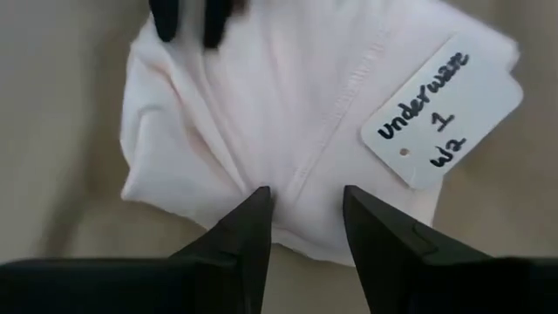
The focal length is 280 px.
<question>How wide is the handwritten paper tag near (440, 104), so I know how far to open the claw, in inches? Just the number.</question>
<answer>1.4</answer>
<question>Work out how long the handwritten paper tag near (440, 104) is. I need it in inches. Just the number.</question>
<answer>2.0</answer>
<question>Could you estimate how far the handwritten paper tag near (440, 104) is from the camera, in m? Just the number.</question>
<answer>0.101</answer>
